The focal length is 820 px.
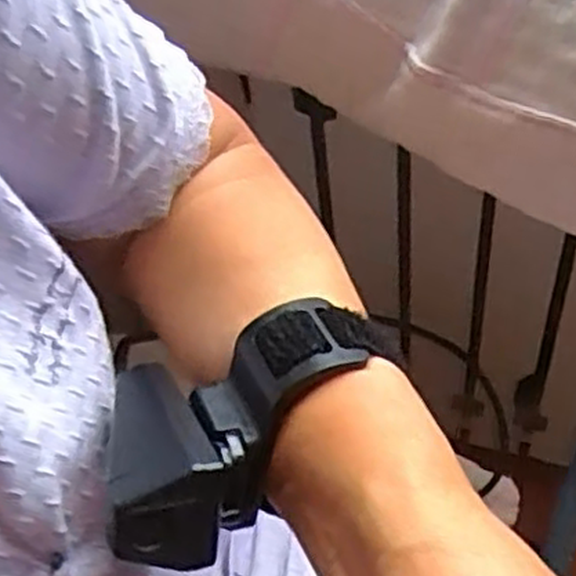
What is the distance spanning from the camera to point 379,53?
40.7 cm

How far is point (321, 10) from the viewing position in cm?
41.3

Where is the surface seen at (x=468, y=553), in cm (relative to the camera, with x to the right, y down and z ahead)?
(4.4, 6.3, 19.8)

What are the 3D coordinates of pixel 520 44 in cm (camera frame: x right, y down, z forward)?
(10.5, -11.1, 35.6)

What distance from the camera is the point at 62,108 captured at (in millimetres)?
263

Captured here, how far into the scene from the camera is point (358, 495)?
0.220 metres

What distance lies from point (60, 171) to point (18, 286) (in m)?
0.043

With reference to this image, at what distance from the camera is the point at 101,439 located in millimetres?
294

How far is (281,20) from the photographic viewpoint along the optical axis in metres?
0.427

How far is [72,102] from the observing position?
0.867 feet

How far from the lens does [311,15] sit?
417 mm

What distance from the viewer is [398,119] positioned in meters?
0.415

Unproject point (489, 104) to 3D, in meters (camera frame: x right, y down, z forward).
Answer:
(0.095, -0.087, 0.374)
